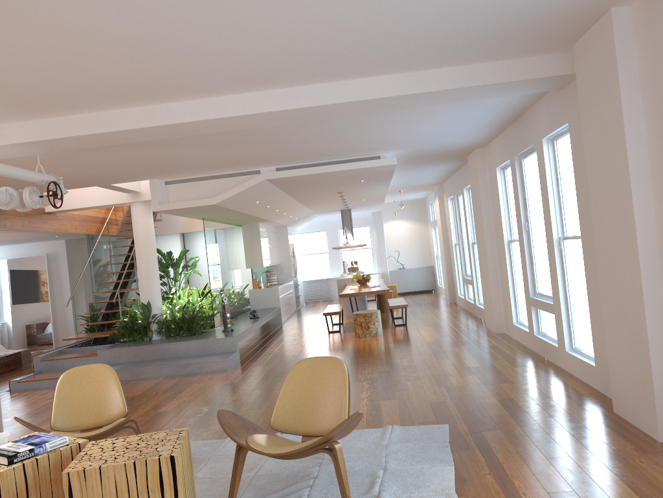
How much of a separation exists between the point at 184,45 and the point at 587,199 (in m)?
3.36

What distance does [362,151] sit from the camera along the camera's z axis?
24.7 feet

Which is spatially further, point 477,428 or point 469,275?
point 469,275

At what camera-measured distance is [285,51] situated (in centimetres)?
383

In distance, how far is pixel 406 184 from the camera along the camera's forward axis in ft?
40.2

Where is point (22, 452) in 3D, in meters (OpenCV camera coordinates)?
(-1.63, 1.07, 3.02)

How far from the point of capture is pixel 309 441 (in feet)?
10.5

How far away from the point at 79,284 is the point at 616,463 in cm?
1206

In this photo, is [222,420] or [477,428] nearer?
[222,420]

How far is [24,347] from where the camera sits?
12.4 m

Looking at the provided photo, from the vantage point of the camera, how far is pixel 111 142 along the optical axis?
5135 millimetres

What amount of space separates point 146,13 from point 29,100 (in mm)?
1755

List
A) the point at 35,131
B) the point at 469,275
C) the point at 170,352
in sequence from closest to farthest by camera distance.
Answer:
the point at 35,131, the point at 170,352, the point at 469,275

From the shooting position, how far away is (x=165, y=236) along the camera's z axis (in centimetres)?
1354

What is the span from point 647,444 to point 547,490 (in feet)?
3.15

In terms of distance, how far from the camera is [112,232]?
11577mm

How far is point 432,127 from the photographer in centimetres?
645

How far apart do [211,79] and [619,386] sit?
375 cm

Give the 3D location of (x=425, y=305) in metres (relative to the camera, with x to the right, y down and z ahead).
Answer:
(2.14, 1.30, 13.13)

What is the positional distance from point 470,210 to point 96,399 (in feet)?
24.8

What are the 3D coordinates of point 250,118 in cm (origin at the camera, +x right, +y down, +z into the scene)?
(-69, -109, 484)

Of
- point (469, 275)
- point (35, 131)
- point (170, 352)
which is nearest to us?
point (35, 131)

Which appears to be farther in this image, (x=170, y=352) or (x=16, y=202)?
(x=170, y=352)
